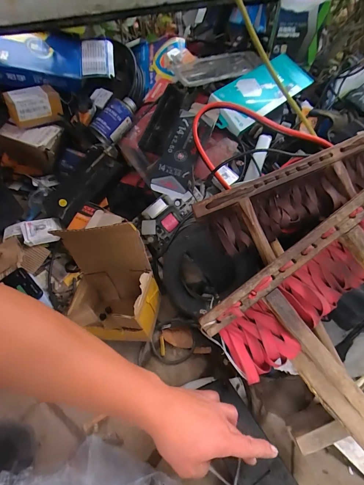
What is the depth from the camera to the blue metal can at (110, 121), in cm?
66.8
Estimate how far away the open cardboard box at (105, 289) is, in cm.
45.8
